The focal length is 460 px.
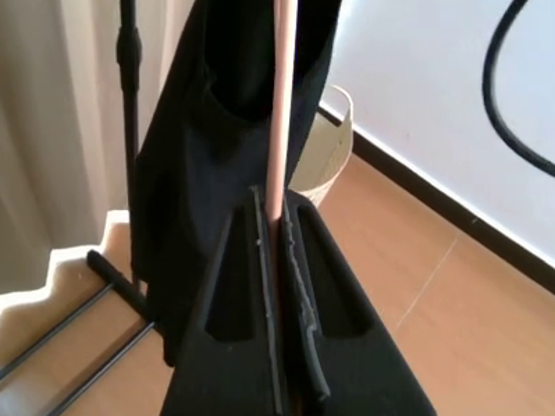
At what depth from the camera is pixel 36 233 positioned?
1018 mm

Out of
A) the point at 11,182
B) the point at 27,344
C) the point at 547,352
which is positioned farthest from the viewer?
the point at 547,352

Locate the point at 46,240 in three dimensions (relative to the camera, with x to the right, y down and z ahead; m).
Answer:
(-0.582, 0.080, 1.088)

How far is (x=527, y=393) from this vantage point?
1.302m

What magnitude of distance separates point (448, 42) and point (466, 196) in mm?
498

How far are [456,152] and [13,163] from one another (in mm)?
1251

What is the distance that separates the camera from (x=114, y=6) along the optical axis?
76.8 centimetres

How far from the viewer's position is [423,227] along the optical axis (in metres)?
1.589

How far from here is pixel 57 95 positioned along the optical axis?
798 mm

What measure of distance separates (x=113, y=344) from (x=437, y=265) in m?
1.020

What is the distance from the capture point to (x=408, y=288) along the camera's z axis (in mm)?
1428

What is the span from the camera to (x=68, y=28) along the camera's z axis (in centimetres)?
73.2

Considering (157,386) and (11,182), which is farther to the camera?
(157,386)

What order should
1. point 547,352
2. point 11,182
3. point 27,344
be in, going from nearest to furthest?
point 11,182 < point 27,344 < point 547,352

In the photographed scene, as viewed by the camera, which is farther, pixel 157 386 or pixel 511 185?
pixel 511 185

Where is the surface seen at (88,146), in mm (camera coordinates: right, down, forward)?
(-414, -134, 959)

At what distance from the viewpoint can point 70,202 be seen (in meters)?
1.033

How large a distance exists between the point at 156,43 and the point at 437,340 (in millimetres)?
1091

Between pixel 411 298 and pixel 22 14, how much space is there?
1.226m

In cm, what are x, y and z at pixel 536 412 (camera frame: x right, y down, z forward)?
(69.4, 55.4, 127.0)

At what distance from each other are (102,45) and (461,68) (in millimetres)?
989

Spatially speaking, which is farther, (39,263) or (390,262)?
(390,262)

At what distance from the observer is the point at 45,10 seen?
67.6 centimetres
